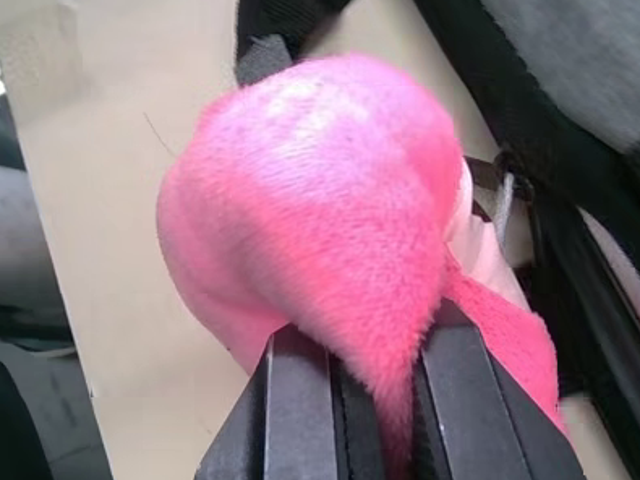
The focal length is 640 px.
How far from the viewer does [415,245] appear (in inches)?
2.93

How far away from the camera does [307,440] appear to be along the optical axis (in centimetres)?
6.4

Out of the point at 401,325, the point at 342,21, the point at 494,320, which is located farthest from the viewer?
the point at 342,21

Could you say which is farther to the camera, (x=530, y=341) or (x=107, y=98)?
(x=107, y=98)

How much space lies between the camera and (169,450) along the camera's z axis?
17.7 centimetres

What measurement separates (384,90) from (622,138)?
71 millimetres

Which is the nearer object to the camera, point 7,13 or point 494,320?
point 494,320

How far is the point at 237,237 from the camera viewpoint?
81 mm

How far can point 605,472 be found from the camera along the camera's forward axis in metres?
0.159

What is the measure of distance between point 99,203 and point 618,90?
15.2cm

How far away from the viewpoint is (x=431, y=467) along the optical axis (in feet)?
0.205

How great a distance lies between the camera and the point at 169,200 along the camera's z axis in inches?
3.64

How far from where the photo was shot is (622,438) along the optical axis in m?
0.156

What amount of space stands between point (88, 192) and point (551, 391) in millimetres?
160

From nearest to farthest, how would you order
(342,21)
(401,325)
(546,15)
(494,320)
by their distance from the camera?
(401,325), (494,320), (546,15), (342,21)

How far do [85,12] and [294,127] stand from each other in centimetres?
18.6

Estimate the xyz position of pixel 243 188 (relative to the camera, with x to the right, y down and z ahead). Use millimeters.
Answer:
(-9, -6, 78)

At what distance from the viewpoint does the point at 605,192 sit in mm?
139

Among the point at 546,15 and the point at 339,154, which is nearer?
the point at 339,154

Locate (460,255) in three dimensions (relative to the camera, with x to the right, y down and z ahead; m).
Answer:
(0.020, 0.002, 0.090)

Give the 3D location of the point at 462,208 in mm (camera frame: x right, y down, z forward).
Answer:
(20, -4, 91)

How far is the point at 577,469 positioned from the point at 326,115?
0.049 meters
